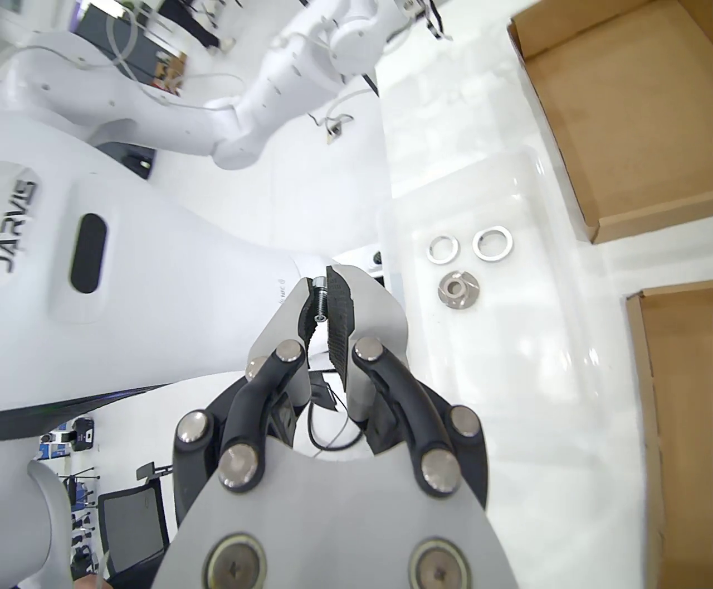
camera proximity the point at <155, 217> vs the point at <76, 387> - The point at <76, 387>.
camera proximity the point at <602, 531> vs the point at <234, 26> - The point at <602, 531>.
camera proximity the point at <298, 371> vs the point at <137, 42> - The point at <298, 371>.
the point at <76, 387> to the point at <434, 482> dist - 29.3 centimeters.
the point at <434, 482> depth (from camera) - 5.3 centimeters.
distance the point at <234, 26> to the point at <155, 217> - 394.7 centimeters.
